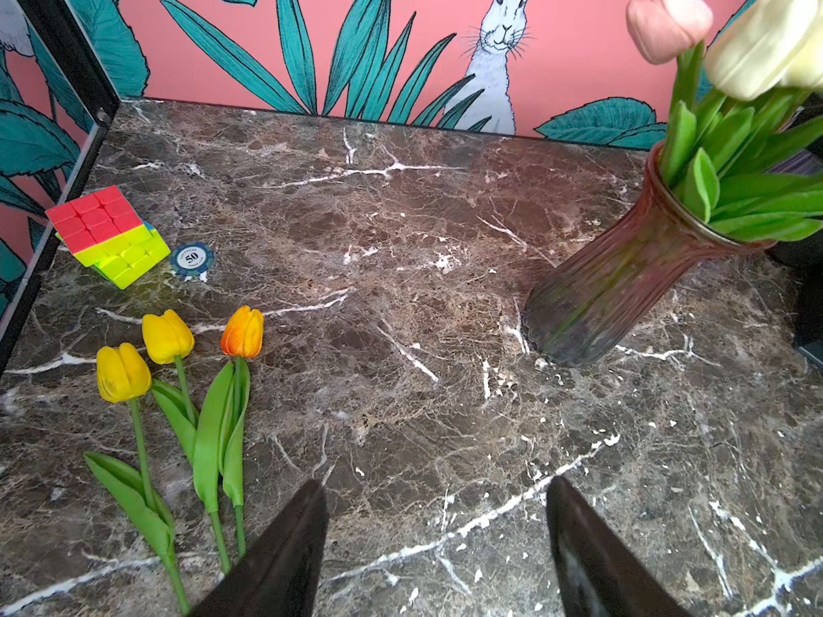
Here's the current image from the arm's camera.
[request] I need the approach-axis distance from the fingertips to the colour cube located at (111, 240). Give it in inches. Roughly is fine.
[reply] 9 inches
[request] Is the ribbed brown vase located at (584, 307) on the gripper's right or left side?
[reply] right
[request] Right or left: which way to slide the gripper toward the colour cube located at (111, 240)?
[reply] left
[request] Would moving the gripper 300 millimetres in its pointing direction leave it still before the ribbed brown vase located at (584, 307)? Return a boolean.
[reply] false
